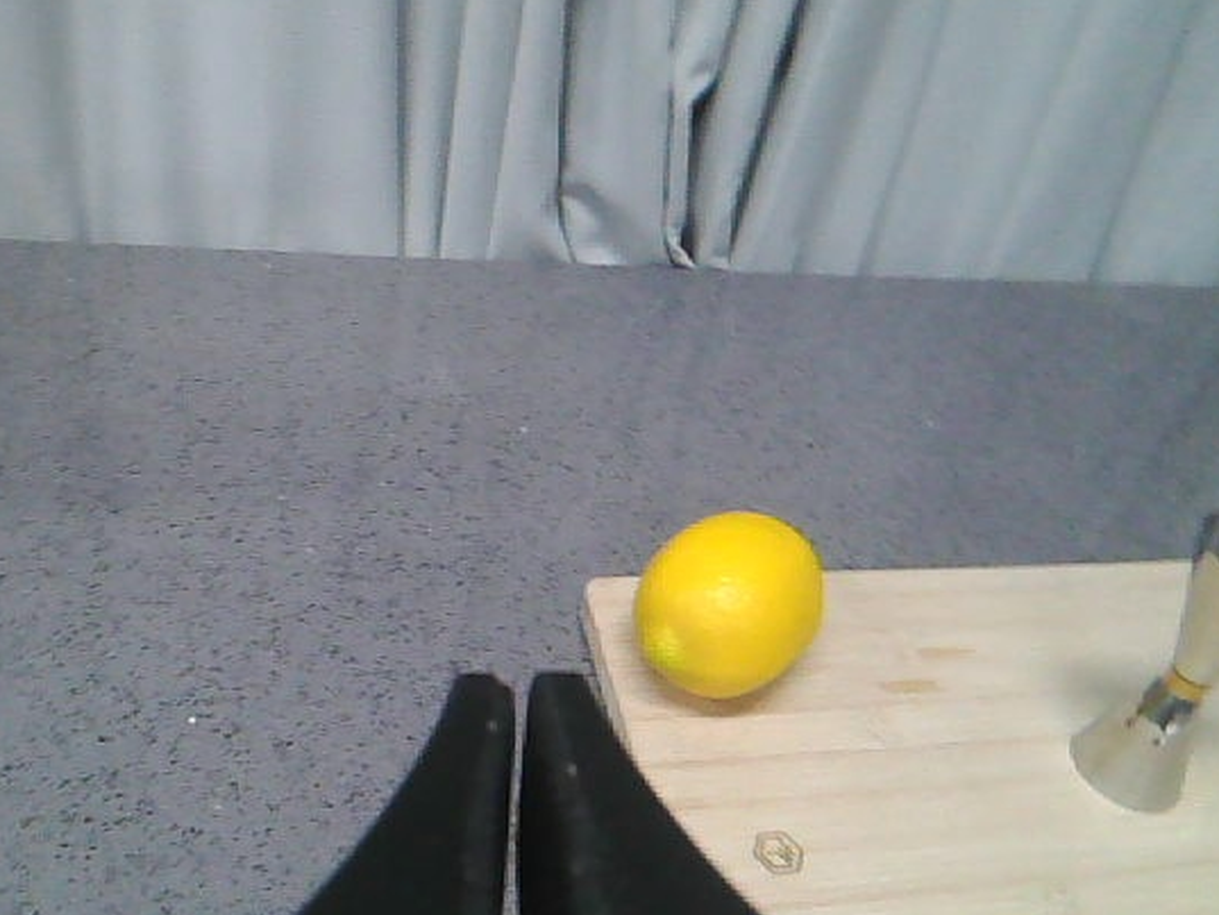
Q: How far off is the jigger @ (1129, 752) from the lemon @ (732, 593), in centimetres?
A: About 16.2 cm.
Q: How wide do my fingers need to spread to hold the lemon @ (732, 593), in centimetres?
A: About 7.9 cm.
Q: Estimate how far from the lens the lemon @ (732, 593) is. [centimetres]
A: About 40.8 cm.
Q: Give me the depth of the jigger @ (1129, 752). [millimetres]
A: About 421 mm.
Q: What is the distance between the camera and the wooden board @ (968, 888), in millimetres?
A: About 387 mm.
